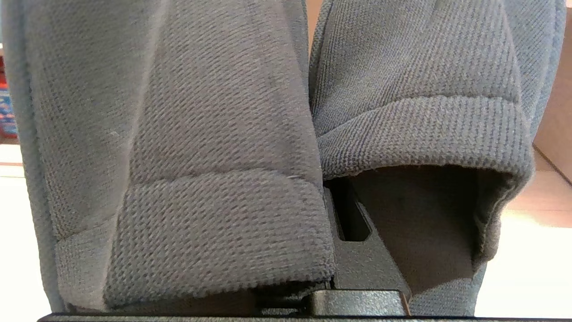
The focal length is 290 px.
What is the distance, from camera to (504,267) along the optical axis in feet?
2.675

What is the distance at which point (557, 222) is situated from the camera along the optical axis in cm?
94.4

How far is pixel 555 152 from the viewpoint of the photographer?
114.1 cm

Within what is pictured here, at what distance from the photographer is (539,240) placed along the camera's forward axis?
89.0cm

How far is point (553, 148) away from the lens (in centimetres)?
114.9

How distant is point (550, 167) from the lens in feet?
3.727

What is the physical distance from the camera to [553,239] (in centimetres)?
89.6

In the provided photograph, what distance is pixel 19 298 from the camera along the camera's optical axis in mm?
653

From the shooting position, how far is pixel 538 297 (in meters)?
0.761

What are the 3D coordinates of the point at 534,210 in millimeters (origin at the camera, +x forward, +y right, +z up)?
(974, 849, -172)
